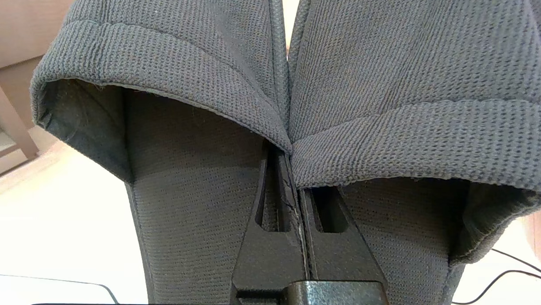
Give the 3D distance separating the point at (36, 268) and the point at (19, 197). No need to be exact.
24 centimeters

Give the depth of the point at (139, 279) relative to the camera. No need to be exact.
68 centimeters

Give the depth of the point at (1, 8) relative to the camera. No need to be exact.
104 centimeters

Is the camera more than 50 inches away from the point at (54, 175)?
No

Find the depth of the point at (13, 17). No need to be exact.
108 centimeters

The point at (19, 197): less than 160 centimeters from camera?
Yes

